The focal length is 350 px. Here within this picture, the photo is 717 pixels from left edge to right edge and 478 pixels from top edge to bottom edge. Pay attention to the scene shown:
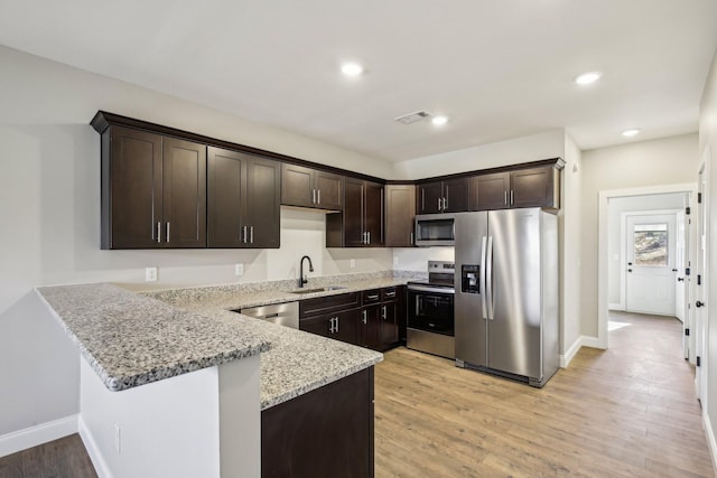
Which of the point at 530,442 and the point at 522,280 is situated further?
the point at 522,280

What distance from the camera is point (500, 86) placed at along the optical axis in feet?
9.51

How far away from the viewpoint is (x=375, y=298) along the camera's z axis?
430 cm

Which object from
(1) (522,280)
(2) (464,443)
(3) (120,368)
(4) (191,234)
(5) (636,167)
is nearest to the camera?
(3) (120,368)

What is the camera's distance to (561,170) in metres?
4.00

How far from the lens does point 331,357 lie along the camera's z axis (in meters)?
1.44

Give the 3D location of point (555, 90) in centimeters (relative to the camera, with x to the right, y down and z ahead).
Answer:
(167, -126, 296)

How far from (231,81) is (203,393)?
2581 mm

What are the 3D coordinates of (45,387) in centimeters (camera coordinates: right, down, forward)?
(-221, 105, 246)

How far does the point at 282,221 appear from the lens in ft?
13.2

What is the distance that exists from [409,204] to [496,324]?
198cm

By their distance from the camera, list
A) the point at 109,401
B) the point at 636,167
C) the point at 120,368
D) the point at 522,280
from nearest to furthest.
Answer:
1. the point at 120,368
2. the point at 109,401
3. the point at 522,280
4. the point at 636,167

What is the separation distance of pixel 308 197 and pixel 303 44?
70.8 inches

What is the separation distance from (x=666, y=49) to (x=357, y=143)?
3.03 m

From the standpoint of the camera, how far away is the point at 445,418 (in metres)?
2.82

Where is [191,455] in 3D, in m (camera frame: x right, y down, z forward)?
(-0.48, 0.62, 1.00)

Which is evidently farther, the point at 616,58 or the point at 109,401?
the point at 616,58

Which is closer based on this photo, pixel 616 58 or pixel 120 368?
pixel 120 368

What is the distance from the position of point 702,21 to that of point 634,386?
10.3ft

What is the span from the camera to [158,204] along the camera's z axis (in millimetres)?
2711

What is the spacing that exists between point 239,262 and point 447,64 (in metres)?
2.61

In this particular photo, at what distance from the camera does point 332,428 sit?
1305 millimetres

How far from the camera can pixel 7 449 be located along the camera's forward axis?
230cm
